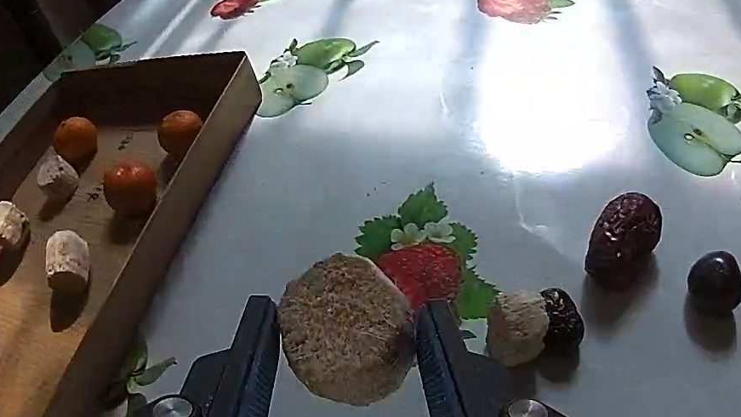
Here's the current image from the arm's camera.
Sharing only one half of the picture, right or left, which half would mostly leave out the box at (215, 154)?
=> right
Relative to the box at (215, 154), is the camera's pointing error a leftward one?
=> no
